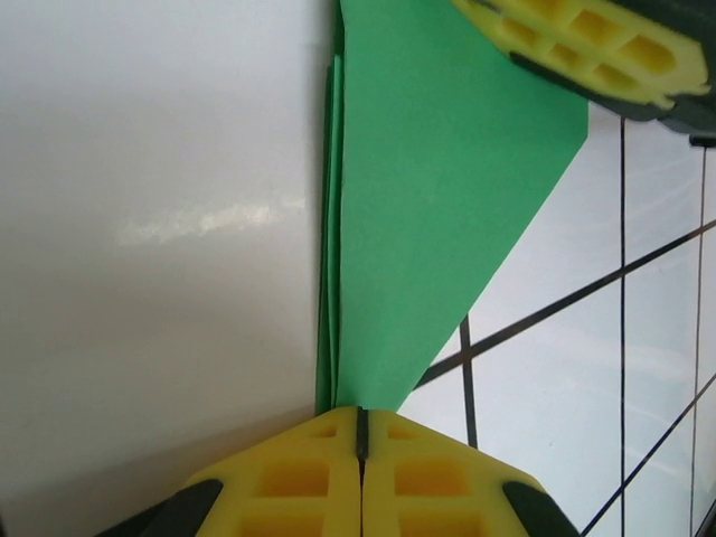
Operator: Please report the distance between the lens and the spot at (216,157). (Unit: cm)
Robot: It's 7.4cm away.
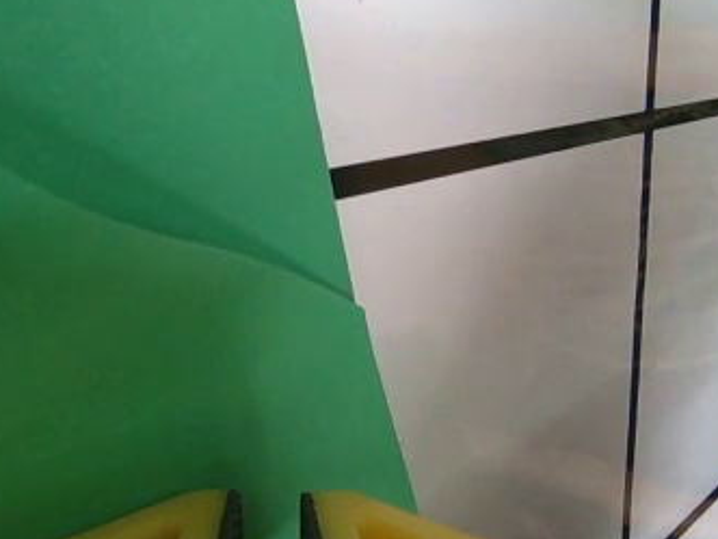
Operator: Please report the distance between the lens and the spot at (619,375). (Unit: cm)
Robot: It's 17.7cm away.
